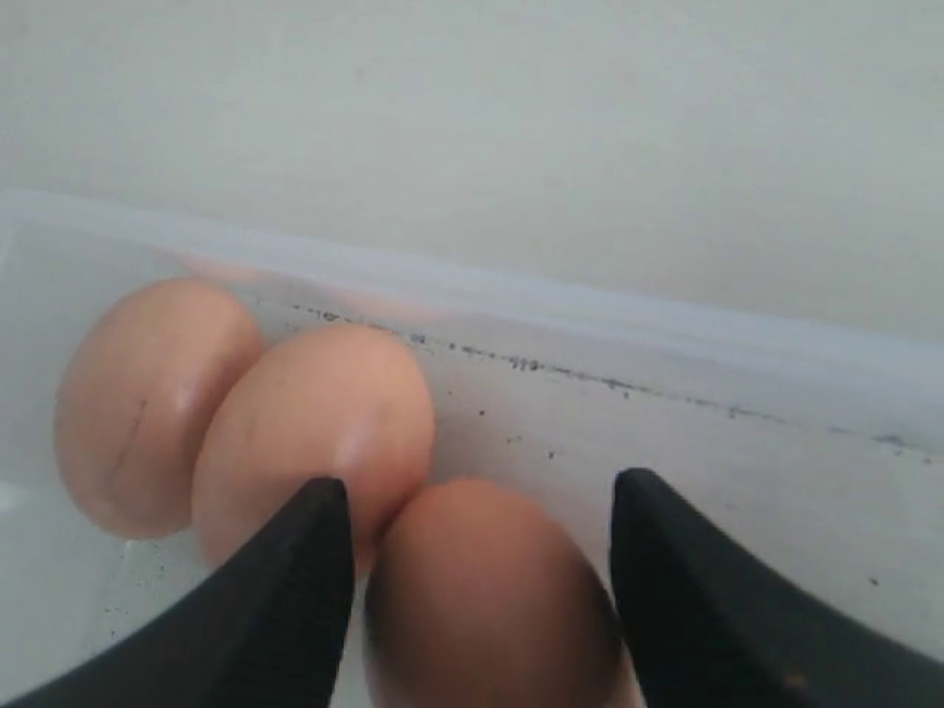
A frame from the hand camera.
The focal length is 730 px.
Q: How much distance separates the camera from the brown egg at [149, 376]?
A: 14.6cm
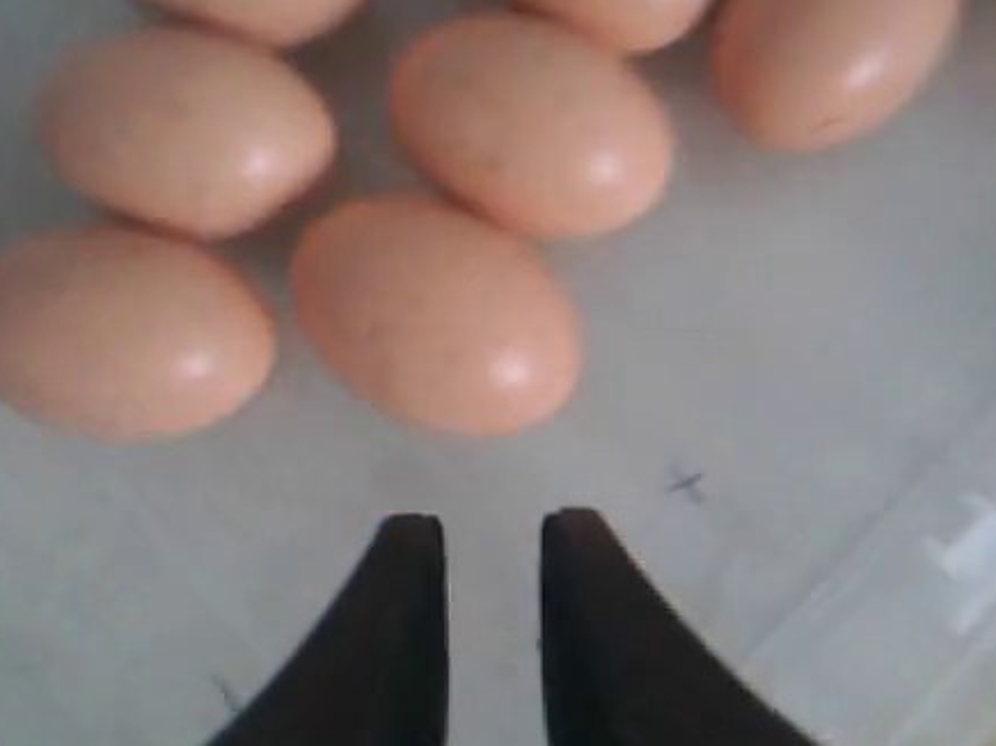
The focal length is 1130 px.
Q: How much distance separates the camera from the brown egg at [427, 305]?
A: 20.1cm
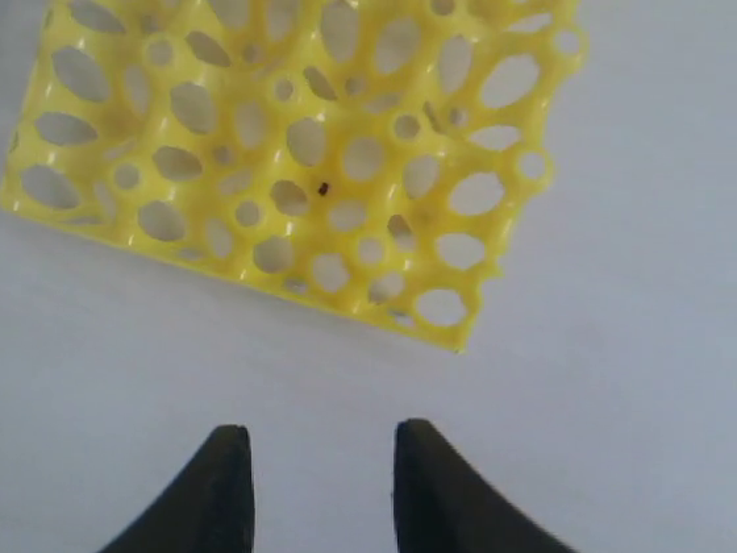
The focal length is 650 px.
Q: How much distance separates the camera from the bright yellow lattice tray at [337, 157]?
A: 28.5cm
